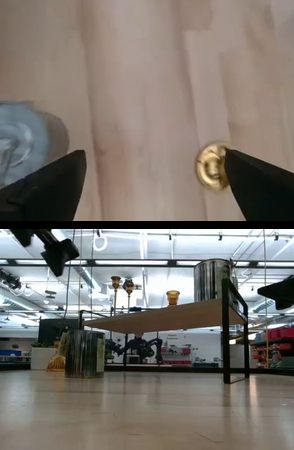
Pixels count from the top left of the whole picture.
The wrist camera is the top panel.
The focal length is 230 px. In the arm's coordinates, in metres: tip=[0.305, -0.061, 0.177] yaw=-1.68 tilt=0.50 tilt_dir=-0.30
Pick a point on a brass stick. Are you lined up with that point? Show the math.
Brass stick: at (212, 166)
Spot straight below the gripper: (130, 158)
Error right in the image: about 0.109 m
Error up in the image: about -0.011 m
Image right, in the arm's axes = (cos(yaw), sin(yaw)) = (cos(-1.68), sin(-1.68)) = (-0.109, -0.994)
Image up, in the arm's axes = (-sin(yaw), cos(yaw)) = (0.994, -0.109)
Move = error right * image right + error up * image up = 0.109 * (-0.109, -0.994) + (-0.011) * (0.994, -0.109) = (-0.023, -0.107) m
Goal = tip + move = (0.305, -0.061) + (-0.023, -0.107) = (0.282, -0.168) m
Length of the move = sqrt((-0.023)^2 + (-0.107)^2) = 0.109 m
Lined up (within 0.02 m)? 0.109 >= 0.02, so no
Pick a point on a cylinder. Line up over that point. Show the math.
Cylinder: at (9, 144)
Spot straight below the gripper: (130, 158)
Error right in the image: about -0.111 m
Error up in the image: about 0.013 m
Image right, in the arm's axes = (cos(yaw), sin(yaw)) = (cos(-1.68), sin(-1.68)) = (-0.109, -0.994)
Image up, in the arm's axes = (-sin(yaw), cos(yaw)) = (0.994, -0.109)
Move = error right * image right + error up * image up = -0.111 * (-0.109, -0.994) + 0.013 * (0.994, -0.109) = (0.025, 0.109) m
Goal = tip + move = (0.305, -0.061) + (0.025, 0.109) = (0.330, 0.048) m
Length of the move = sqrt(0.025^2 + 0.109^2) = 0.112 m
Lined up to begin with (within 0.02 m)? 0.112 >= 0.02, so no
